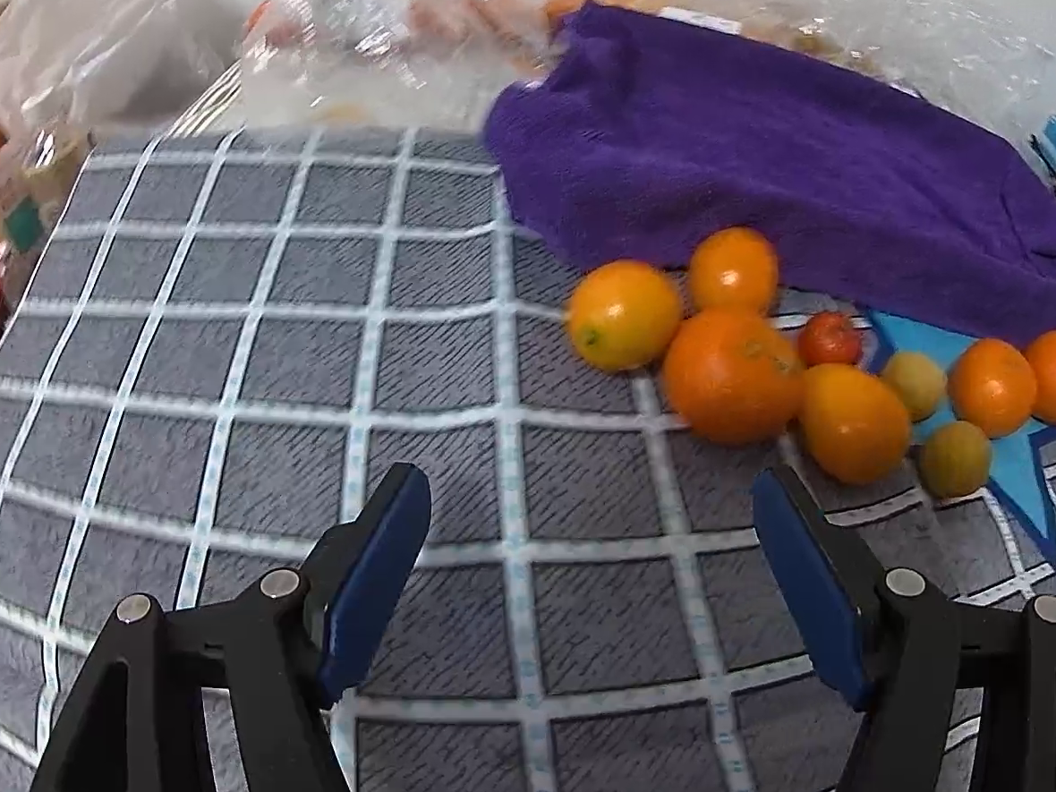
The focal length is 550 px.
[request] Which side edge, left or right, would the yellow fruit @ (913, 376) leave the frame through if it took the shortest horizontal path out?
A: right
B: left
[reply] A
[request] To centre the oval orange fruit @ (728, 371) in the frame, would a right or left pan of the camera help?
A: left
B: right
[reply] B
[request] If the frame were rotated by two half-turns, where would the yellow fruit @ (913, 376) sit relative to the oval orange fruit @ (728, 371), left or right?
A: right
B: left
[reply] A
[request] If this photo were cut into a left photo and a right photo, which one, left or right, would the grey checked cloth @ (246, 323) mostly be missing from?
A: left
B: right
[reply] B
